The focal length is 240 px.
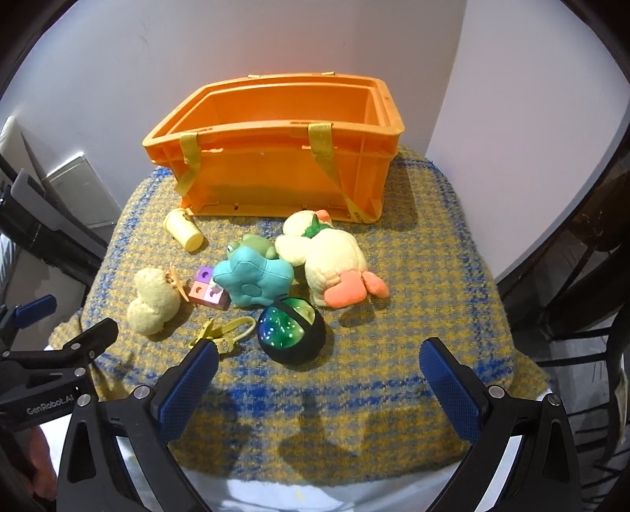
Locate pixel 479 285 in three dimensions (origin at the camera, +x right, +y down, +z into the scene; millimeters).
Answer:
(205, 28, 255)

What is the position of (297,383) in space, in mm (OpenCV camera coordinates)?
(-18, 112, 207)

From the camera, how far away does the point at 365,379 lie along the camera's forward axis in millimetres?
211

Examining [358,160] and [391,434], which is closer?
[391,434]

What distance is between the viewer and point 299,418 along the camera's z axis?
0.19 m

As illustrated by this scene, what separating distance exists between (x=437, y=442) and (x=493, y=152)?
0.38 meters

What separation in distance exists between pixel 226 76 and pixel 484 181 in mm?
503

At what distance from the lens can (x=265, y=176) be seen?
0.27m

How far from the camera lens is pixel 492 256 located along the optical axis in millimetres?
267

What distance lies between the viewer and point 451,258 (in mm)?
277

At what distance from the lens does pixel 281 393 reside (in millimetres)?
200

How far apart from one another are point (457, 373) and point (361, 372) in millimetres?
156

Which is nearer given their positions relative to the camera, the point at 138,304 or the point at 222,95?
the point at 138,304

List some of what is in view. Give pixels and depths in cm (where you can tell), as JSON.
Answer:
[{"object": "yellow cup", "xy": [183, 230], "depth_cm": 26.5}, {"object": "orange crate", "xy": [276, 173], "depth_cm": 26.2}, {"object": "dark glittery ball", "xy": [291, 329], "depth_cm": 18.6}, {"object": "cream plush duck", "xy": [327, 256], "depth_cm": 21.5}, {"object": "green frog", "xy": [256, 246]}, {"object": "yellow-and-blue woven cloth", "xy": [414, 276], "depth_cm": 26.8}]

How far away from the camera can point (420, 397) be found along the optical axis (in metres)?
0.20

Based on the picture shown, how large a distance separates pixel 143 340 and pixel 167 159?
0.21 m

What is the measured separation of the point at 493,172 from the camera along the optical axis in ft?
0.85

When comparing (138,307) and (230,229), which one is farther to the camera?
(230,229)
